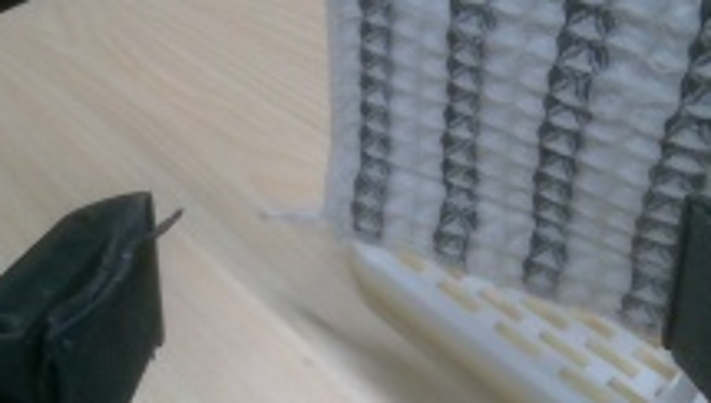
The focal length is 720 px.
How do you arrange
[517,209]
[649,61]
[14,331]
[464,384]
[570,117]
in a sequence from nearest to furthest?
[14,331] → [649,61] → [570,117] → [517,209] → [464,384]

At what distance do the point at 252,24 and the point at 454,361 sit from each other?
0.289 metres

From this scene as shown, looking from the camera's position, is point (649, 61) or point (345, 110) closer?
point (649, 61)

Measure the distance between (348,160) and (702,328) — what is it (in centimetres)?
18.3

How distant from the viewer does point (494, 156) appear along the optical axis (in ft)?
0.763

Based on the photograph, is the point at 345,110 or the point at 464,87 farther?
the point at 345,110

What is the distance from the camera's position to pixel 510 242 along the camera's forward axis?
0.823ft

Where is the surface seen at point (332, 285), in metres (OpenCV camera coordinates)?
(-0.011, 0.039, 0.334)

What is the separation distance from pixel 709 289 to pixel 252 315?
25.4cm

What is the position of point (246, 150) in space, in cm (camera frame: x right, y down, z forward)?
(-6.1, -2.9, 40.2)

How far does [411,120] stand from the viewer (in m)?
0.244

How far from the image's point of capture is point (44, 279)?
0.073 metres

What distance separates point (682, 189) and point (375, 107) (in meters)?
0.104

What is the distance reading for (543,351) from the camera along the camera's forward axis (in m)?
0.289

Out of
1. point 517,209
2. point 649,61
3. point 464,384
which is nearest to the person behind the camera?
point 649,61

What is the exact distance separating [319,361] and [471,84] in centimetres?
14.5

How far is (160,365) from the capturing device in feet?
1.021

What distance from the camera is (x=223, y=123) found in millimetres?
421

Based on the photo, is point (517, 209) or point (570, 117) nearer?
point (570, 117)

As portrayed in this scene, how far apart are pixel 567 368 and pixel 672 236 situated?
0.093 meters

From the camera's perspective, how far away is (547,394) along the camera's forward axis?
0.262 metres

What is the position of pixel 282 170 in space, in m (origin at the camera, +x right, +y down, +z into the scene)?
(-0.039, -0.017, 0.389)

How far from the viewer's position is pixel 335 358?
1.009ft
